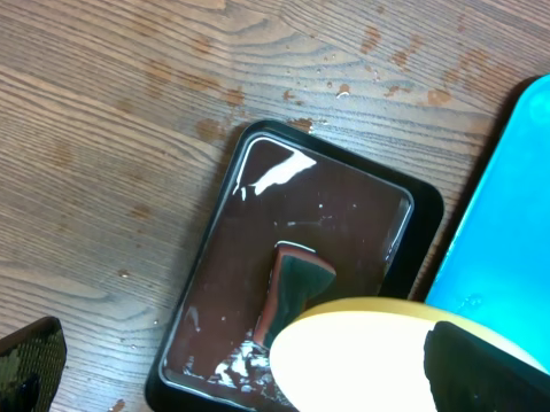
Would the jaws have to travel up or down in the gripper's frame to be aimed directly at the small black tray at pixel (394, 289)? down
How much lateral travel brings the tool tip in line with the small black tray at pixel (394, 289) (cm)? 13.9 cm to the right
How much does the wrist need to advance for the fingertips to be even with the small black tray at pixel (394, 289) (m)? 0.208 m
